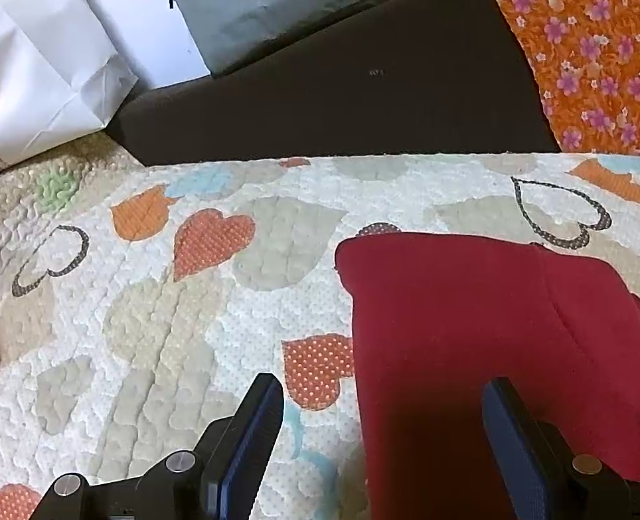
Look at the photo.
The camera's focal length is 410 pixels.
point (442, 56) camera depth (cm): 44.7
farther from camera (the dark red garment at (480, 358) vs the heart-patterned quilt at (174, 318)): heart-patterned quilt
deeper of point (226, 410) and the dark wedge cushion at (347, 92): dark wedge cushion at (347, 92)
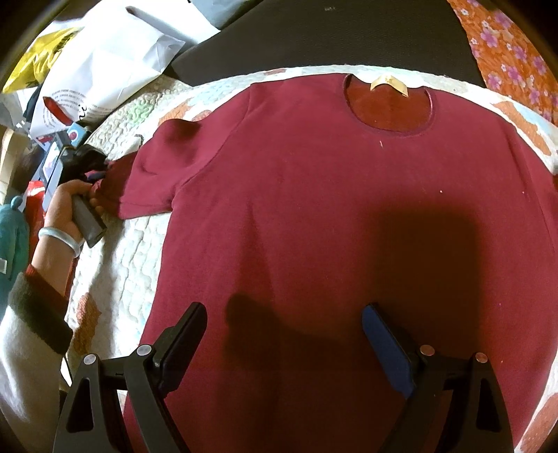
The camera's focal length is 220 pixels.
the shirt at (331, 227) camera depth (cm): 12.5
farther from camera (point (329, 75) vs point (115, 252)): point (115, 252)
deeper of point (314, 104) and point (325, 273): point (314, 104)
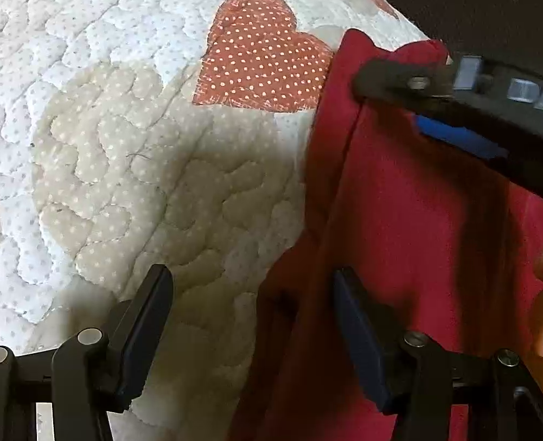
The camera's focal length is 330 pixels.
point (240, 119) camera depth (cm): 15.0
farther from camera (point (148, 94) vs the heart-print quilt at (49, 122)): point (148, 94)
